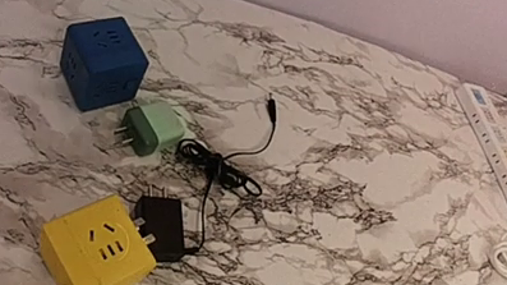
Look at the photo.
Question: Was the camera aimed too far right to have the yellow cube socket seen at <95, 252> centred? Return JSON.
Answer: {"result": "yes"}

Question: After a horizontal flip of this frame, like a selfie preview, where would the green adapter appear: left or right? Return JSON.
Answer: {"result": "right"}

